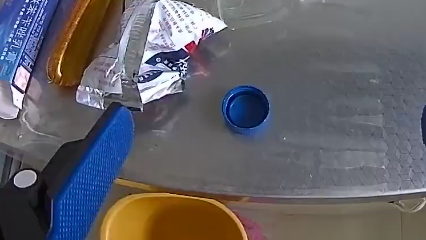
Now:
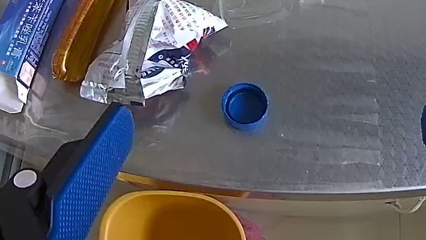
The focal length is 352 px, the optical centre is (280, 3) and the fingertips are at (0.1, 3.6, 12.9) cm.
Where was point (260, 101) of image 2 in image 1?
[262, 104]
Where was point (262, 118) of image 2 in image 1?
[263, 122]
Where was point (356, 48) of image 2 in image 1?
[358, 47]
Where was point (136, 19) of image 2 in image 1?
[132, 21]
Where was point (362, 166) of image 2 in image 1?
[367, 169]
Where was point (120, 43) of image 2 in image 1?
[116, 46]
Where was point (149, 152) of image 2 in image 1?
[147, 158]
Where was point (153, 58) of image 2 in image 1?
[150, 61]
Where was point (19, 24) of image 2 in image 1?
[13, 28]
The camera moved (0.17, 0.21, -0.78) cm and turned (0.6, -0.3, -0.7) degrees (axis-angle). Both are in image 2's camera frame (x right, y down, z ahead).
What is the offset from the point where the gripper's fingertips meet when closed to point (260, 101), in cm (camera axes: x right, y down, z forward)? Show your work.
Match in image 1: (262, 104)
Lens distortion: small
Corrected for the turn = (262, 104) rotated by (-0.6, 0.3, 0.7) degrees = (263, 108)
Shift in y = 108 - 101 = 7 px, too small to triangulate
Estimated depth ≈ 24.3 cm
Right of the camera ≈ -1.4 cm
Down from the camera ≈ 7.0 cm
Offset = (right, down, depth) - fingertips = (-1.4, 7.0, 24.3) - (0.1, 3.6, 12.9) = (-1.5, 3.4, 11.4) cm
Between the fingers? no
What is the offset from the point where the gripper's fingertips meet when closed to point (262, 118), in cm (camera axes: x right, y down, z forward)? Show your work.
Match in image 1: (263, 122)
Lens distortion: small
Corrected for the turn = (263, 122) rotated by (-0.6, 0.3, 0.7) degrees = (263, 126)
Shift in y = 126 - 118 = 8 px, too small to triangulate
Estimated depth ≈ 22.9 cm
Right of the camera ≈ -1.2 cm
Down from the camera ≈ 7.8 cm
Offset = (right, down, depth) - fingertips = (-1.2, 7.8, 22.9) - (0.1, 3.6, 12.9) = (-1.3, 4.2, 10.0) cm
Between the fingers? no
